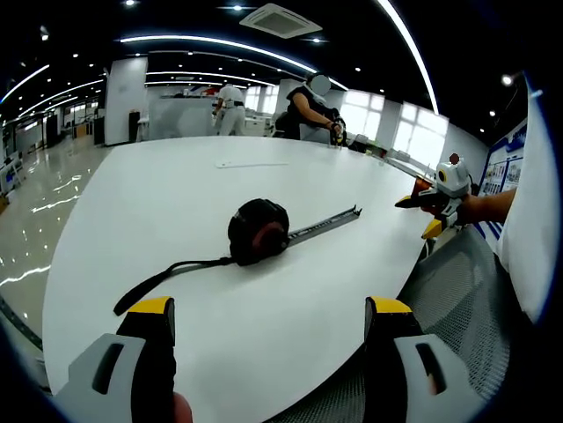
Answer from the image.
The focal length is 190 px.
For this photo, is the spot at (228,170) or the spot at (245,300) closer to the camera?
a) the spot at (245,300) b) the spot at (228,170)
a
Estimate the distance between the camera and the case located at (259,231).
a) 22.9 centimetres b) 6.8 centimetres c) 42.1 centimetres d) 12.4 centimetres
a
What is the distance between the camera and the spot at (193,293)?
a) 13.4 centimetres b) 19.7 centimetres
b
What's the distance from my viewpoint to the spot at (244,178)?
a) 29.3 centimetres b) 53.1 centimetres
b
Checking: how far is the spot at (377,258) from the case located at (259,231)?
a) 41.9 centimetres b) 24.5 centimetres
b
